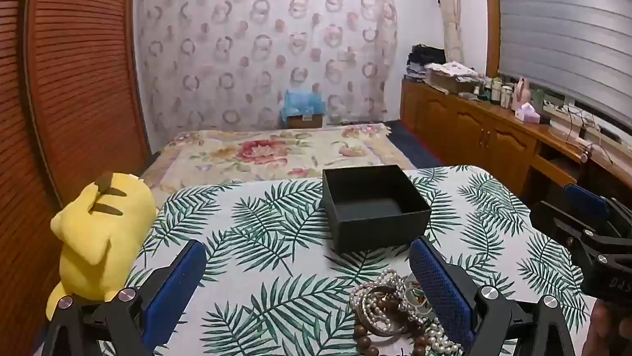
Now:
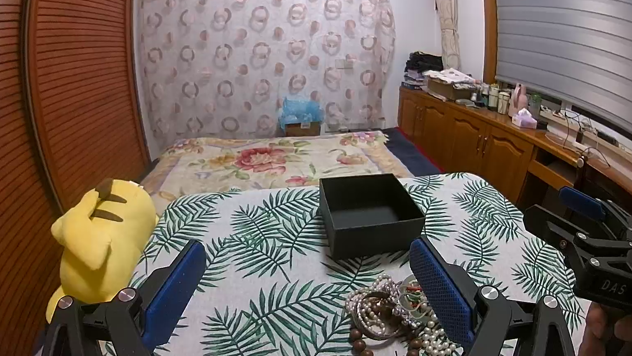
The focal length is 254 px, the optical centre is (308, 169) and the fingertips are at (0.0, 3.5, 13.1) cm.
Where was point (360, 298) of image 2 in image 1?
[365, 292]
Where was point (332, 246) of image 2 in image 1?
[335, 238]
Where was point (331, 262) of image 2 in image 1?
[334, 256]
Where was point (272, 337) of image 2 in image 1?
[274, 334]
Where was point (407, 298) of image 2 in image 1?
[413, 292]
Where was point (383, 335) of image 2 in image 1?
[388, 332]
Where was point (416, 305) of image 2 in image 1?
[422, 300]
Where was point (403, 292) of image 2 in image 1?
[409, 287]
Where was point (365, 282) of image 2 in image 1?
[369, 276]
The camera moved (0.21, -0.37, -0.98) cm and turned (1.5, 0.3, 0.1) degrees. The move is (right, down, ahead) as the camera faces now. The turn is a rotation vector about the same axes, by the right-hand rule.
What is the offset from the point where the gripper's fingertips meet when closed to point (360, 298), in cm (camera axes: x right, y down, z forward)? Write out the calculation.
In image 1: (365, 292)
Lens distortion: too large to triangulate
Estimated depth ≈ 24.2 cm
Right of the camera ≈ 5.6 cm
Down from the camera ≈ 13.7 cm
From the fingertips = (right, down, depth) - fingertips = (5.6, 13.7, 24.2) - (0.0, 3.5, 13.1) = (5.6, 10.2, 11.1) cm
Is that point where the fingertips would close? no
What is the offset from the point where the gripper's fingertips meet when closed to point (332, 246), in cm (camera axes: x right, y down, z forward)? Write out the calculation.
In image 1: (335, 238)
Lens distortion: small
With the camera's turn undone = (335, 238) rotated by (-1.5, -0.3, -0.1) degrees = (334, 245)
Parallax in x = 334 - 332 = 2 px, too small to triangulate
Estimated depth ≈ 31.2 cm
Right of the camera ≈ 3.1 cm
Down from the camera ≈ 9.8 cm
From the fingertips = (right, down, depth) - fingertips = (3.1, 9.8, 31.2) - (0.0, 3.5, 13.1) = (3.1, 6.3, 18.1) cm
Is that point where the fingertips would close? no
